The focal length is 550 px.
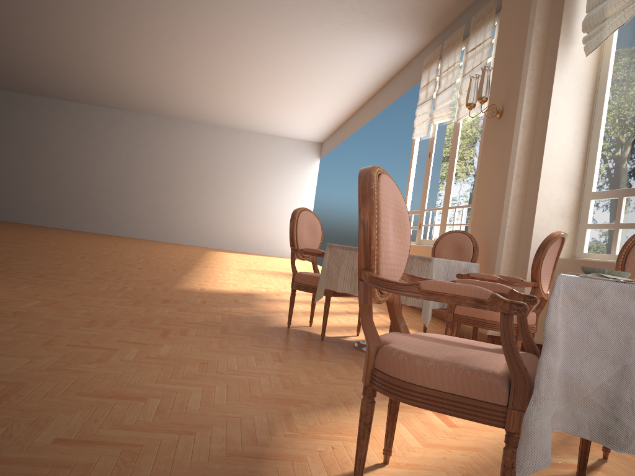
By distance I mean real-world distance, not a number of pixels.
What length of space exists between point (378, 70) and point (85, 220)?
1142 centimetres

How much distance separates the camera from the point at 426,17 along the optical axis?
7697 millimetres

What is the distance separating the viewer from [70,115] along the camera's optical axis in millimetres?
17308

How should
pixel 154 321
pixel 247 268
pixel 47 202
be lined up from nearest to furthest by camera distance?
pixel 154 321
pixel 247 268
pixel 47 202

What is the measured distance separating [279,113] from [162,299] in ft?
35.8

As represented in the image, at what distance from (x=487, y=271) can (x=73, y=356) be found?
3153 millimetres

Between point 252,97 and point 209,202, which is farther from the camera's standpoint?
point 209,202

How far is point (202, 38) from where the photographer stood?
9.80 m

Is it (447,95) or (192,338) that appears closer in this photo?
(192,338)

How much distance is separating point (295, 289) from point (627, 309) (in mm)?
3208

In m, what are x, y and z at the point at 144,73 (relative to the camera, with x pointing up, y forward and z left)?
(3.96, 12.72, 4.00)

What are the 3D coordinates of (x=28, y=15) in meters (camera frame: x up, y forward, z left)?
(4.11, 9.84, 5.16)

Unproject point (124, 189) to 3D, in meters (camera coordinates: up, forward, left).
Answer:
(1.75, 17.62, 6.17)

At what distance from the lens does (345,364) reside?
3.17 metres

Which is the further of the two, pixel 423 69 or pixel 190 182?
pixel 190 182

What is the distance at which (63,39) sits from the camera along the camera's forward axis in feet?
36.0

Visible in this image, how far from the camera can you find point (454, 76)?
7039 millimetres

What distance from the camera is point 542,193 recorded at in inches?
163

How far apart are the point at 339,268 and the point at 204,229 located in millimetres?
14976

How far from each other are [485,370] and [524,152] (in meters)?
3.39

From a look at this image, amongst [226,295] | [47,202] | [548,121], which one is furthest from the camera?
[47,202]

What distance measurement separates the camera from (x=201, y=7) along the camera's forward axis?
8.44 metres

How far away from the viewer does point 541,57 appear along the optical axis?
430 centimetres
